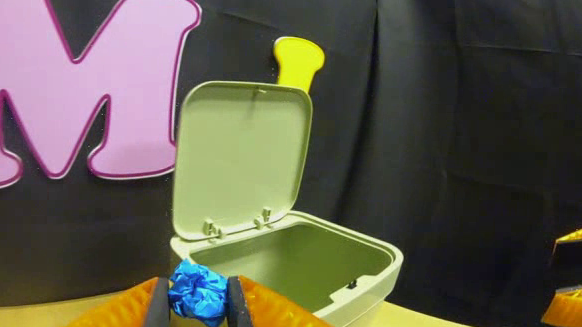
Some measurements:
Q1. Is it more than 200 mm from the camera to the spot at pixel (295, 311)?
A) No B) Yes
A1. A) No

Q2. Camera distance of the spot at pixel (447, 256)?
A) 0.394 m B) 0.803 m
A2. B) 0.803 m

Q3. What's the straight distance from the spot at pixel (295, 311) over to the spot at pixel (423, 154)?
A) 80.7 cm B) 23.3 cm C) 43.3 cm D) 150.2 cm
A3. A) 80.7 cm

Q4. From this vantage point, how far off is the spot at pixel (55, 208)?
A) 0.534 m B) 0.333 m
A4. B) 0.333 m

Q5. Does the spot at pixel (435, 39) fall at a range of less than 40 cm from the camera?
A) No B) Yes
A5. A) No

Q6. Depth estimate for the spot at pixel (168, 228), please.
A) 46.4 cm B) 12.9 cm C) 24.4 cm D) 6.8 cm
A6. A) 46.4 cm

